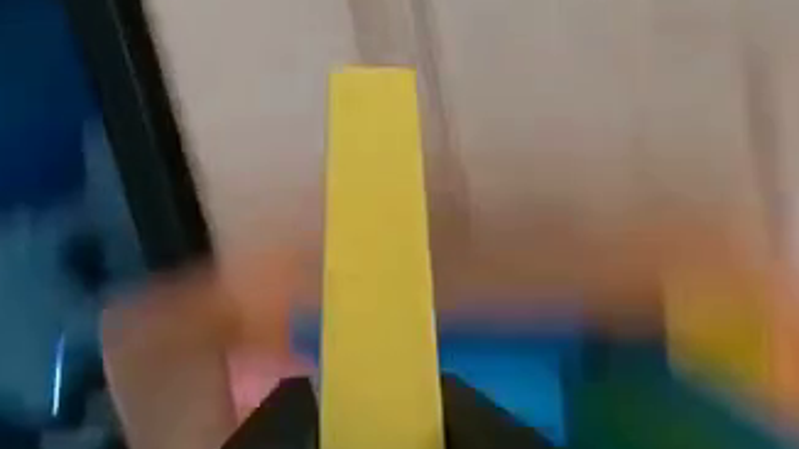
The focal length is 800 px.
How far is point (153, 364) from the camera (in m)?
0.244
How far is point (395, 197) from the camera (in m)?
0.109
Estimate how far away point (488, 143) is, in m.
0.232
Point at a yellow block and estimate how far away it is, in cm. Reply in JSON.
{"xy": [383, 437], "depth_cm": 8.7}
